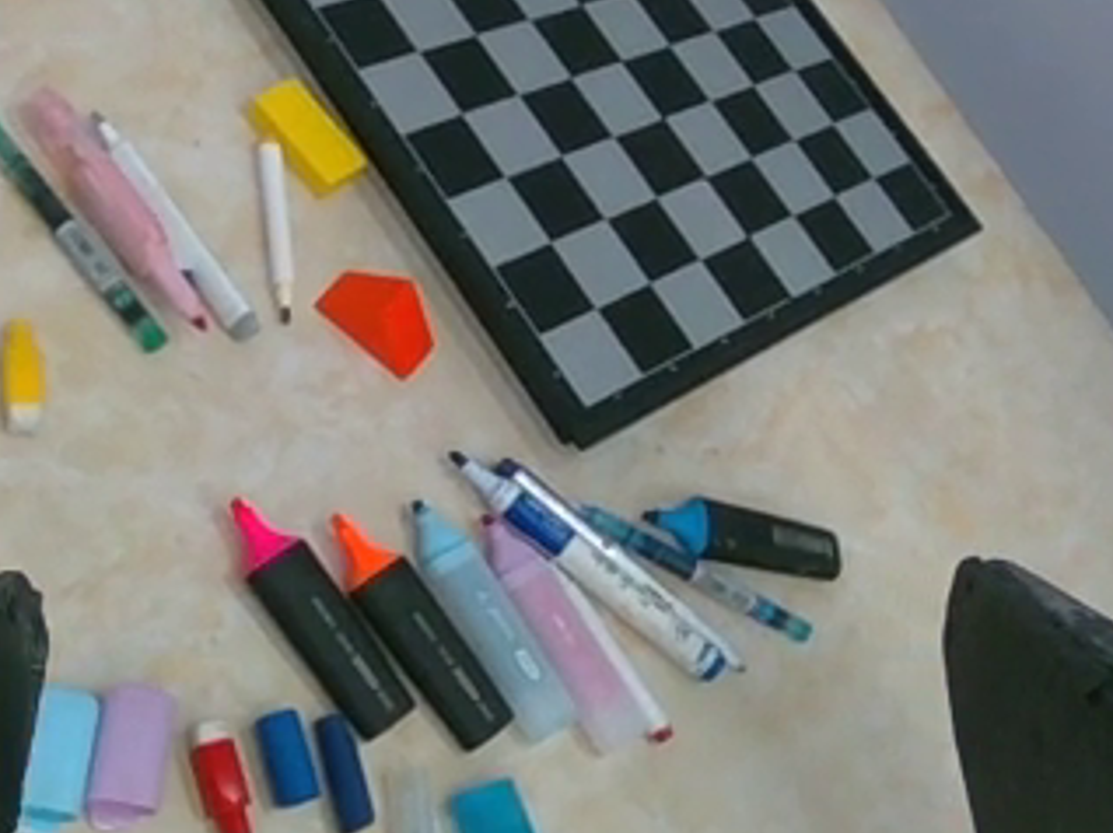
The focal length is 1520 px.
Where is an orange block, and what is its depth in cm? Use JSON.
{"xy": [372, 306], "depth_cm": 61.2}
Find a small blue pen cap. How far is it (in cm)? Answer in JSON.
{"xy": [278, 733], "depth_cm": 51.4}
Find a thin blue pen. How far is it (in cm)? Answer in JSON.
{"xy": [638, 540], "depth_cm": 62.8}
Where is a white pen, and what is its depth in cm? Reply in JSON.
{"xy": [204, 271], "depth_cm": 59.4}
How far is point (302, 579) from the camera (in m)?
0.539
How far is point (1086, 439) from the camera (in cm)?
80.2
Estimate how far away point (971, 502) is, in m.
0.737
